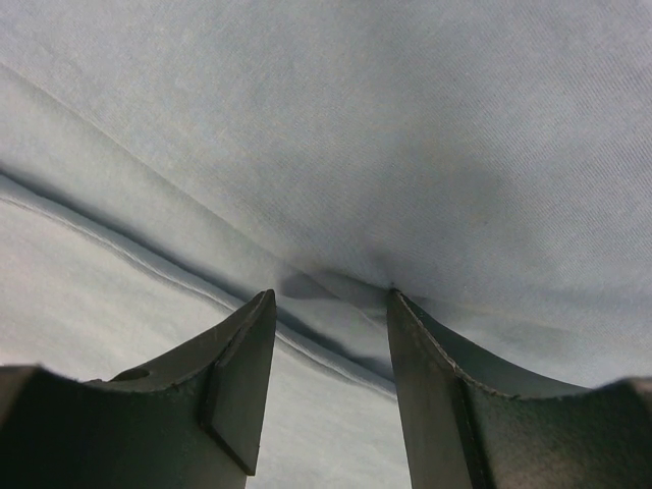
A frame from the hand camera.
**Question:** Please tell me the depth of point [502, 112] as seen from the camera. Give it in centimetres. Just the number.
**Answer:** 11.3

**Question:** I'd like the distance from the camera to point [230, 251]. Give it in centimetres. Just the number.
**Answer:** 15.3

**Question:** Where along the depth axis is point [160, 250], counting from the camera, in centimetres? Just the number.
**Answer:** 15.8

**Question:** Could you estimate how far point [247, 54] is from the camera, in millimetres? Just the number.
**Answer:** 117

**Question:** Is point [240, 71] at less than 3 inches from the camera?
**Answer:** no

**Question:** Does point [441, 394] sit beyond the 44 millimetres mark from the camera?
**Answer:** yes

